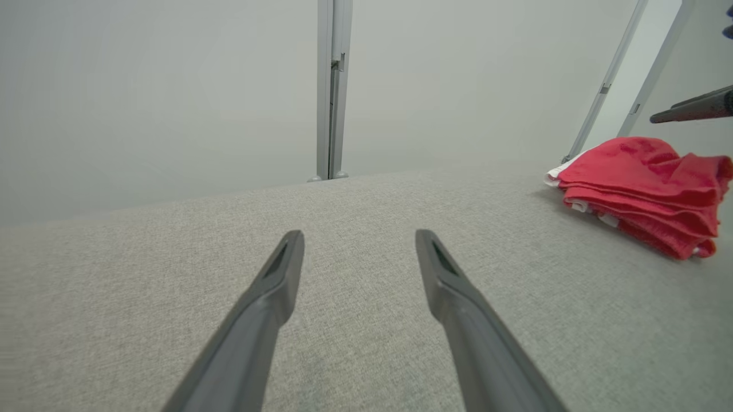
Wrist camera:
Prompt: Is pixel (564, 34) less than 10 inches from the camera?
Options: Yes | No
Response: No

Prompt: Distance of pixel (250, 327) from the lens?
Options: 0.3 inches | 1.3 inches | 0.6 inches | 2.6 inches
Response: 2.6 inches

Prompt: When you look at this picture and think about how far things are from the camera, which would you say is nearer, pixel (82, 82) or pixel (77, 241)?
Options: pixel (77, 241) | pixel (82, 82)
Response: pixel (77, 241)

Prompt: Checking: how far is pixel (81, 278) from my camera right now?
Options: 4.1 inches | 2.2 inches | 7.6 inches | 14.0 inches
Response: 7.6 inches

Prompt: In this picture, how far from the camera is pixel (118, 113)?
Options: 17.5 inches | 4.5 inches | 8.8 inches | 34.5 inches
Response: 17.5 inches

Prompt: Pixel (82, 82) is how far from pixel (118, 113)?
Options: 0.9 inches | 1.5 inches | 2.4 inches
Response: 2.4 inches

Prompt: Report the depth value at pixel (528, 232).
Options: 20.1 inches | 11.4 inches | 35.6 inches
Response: 11.4 inches

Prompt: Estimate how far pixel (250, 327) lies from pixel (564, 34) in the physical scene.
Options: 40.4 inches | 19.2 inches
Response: 40.4 inches

